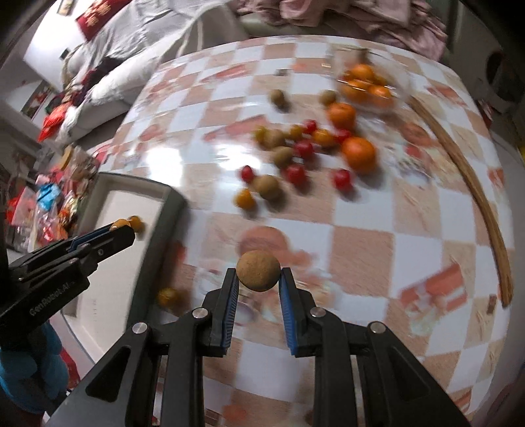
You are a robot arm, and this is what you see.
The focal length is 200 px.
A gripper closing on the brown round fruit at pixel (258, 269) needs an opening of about 2.4 cm.
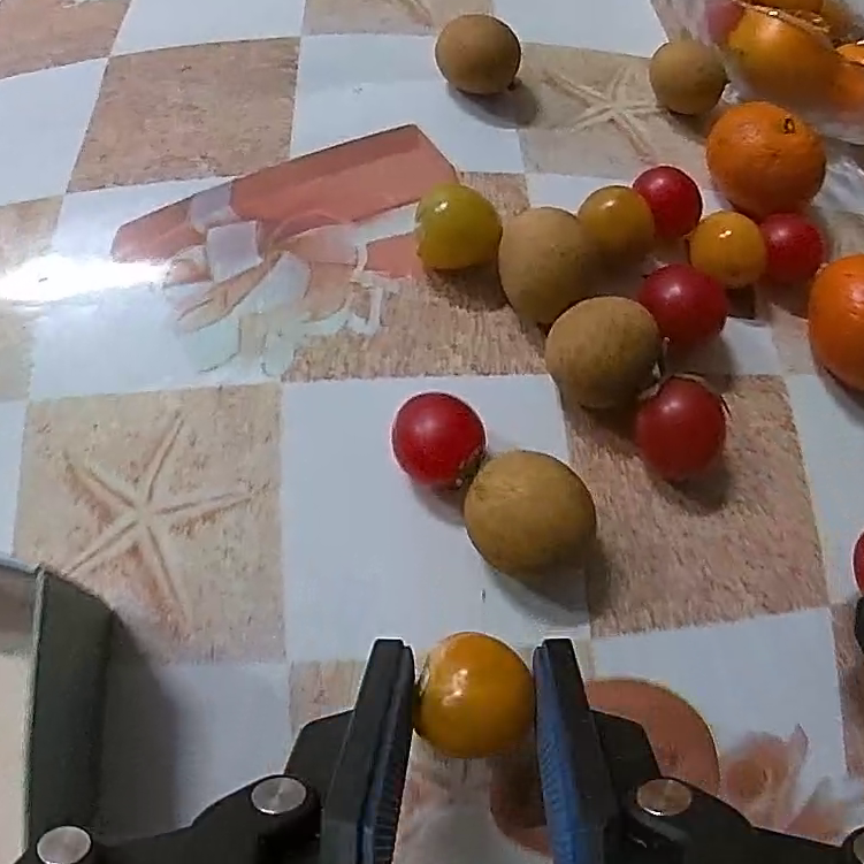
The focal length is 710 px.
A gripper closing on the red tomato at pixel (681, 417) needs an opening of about 2.2 cm.
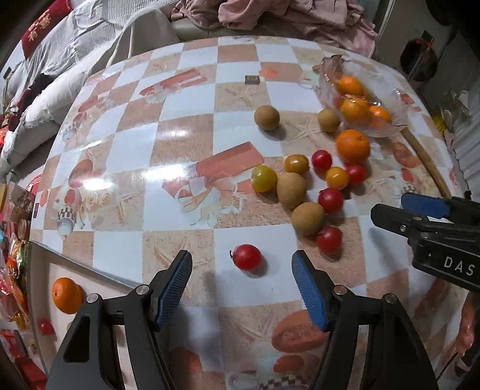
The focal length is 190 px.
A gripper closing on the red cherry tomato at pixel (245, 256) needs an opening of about 2.0 cm.
